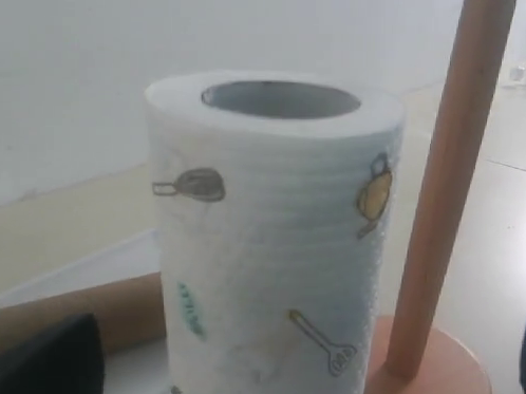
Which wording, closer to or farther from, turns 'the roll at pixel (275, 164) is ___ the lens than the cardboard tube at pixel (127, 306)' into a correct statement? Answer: Closer to.
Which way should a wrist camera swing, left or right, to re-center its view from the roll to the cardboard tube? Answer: Left.
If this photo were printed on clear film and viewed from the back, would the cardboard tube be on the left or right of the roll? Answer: Right.
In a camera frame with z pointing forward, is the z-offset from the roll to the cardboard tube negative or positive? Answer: Positive.
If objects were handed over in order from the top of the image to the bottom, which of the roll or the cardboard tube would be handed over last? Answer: The cardboard tube.
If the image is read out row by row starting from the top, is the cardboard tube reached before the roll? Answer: No.
